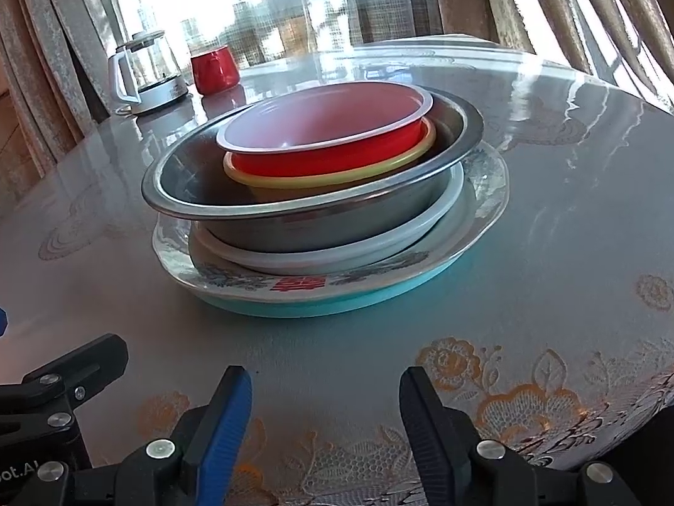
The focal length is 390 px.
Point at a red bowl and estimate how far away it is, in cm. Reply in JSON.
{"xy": [365, 151], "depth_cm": 15.7}
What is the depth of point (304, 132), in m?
0.23
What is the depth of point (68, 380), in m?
0.11
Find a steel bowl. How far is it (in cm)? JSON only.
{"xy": [188, 185], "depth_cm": 19.6}
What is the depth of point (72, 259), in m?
0.28
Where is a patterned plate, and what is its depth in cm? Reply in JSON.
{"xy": [240, 290], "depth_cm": 14.9}
